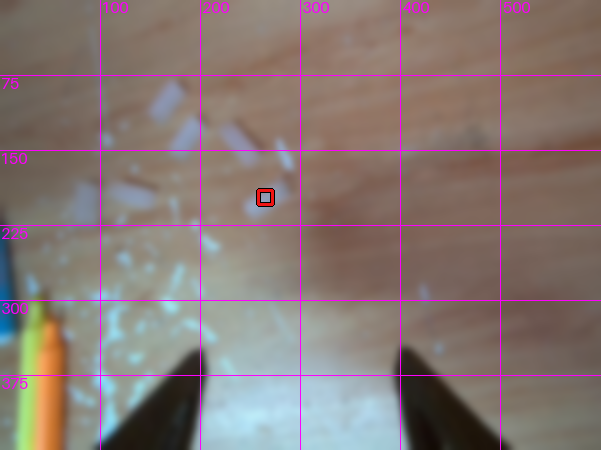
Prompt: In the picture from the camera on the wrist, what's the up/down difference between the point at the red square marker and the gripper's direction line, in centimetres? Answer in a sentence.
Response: In the gripper frame, the vertical correction needed to align with the point at the red square marker is 1.4 cm up.

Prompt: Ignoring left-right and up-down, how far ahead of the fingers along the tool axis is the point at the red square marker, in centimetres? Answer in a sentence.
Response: The remaining forward travel before the fingers are even with the point at the red square marker is 11.7 cm.

